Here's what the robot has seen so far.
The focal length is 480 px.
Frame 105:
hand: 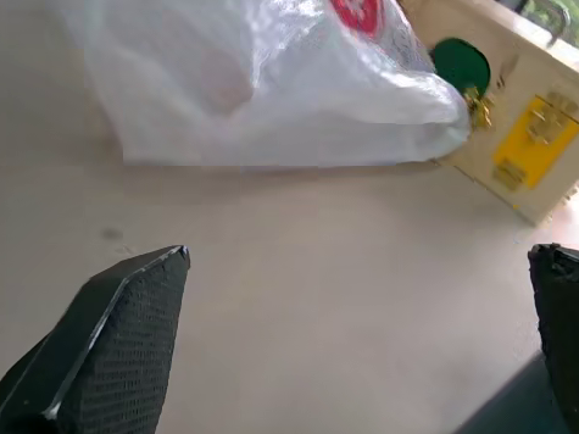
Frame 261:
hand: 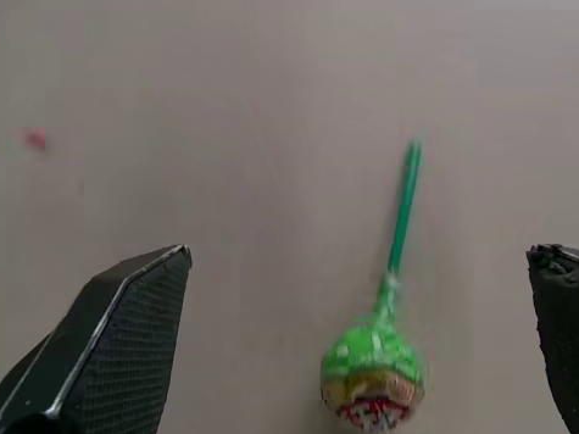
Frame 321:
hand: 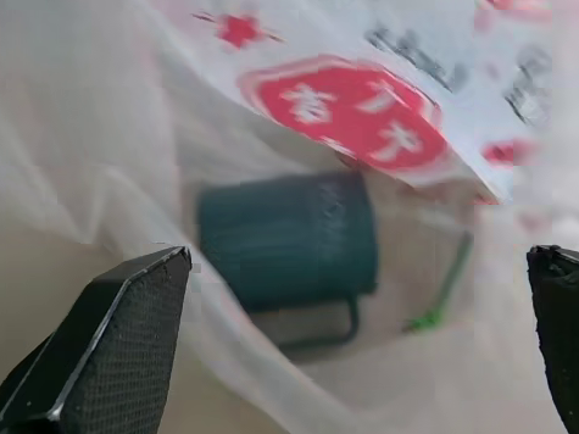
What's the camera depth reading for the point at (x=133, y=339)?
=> 7.5 cm
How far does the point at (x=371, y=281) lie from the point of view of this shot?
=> 22.5 cm
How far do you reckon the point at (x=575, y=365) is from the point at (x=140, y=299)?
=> 7.3 cm
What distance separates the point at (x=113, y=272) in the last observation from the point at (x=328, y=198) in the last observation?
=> 15.0 cm
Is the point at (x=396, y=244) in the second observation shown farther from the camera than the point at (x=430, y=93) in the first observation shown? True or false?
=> false
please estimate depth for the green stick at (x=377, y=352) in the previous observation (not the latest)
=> 11.6 cm
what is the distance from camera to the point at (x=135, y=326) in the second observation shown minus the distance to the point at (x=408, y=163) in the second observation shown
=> -8.7 cm
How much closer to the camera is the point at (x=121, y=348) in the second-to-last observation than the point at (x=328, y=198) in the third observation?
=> 15.4 cm
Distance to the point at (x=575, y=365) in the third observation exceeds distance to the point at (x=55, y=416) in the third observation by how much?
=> 2.1 cm
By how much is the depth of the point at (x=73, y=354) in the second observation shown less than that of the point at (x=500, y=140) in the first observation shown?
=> 34.1 cm
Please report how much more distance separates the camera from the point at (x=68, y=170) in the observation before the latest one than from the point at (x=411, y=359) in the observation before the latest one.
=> 3.1 cm
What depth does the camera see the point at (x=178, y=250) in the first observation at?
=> 9.7 cm
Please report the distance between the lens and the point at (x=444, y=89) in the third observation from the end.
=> 36.3 cm
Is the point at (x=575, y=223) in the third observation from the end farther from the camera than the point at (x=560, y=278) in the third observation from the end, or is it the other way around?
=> the point at (x=575, y=223) in the third observation from the end
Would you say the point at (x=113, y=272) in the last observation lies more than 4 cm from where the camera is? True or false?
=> true
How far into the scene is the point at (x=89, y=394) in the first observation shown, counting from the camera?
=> 6.1 cm
